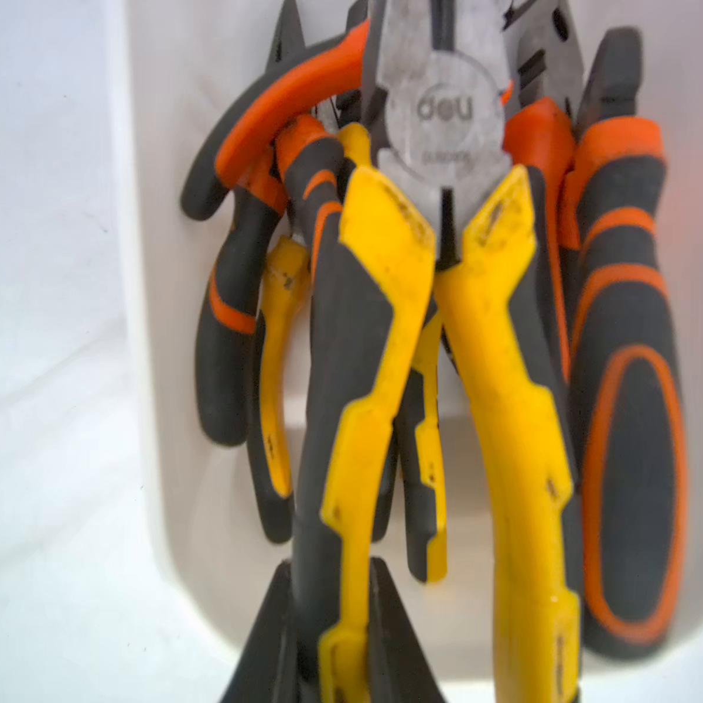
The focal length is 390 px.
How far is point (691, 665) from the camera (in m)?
0.170
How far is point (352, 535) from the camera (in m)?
0.063
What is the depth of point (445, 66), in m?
0.067
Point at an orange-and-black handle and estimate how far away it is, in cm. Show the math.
Pixel: (628, 423)
Opposite edges: (606, 36), (640, 657)
Size in pixels = √((640 − 606)² + (657 − 36)²) = 622 px
Real size ≈ 14.0 cm
Depth = focal length × real size / size in pixels = 390 × 14.0 / 622 = 8.8 cm
